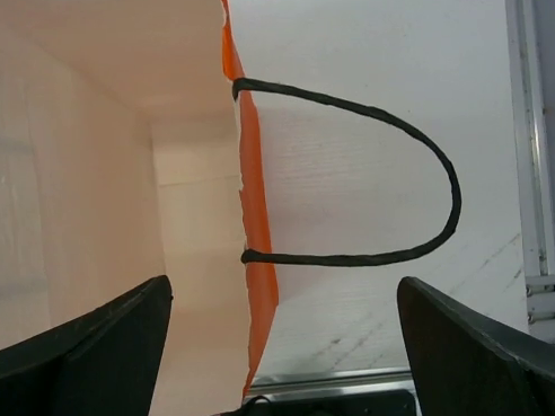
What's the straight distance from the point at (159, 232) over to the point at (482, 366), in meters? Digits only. 0.402
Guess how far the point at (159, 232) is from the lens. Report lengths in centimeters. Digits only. 45.4
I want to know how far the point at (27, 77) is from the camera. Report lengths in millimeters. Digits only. 241
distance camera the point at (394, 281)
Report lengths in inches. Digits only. 17.9
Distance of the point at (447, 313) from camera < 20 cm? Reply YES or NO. YES.
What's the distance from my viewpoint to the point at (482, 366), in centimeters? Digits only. 8.6
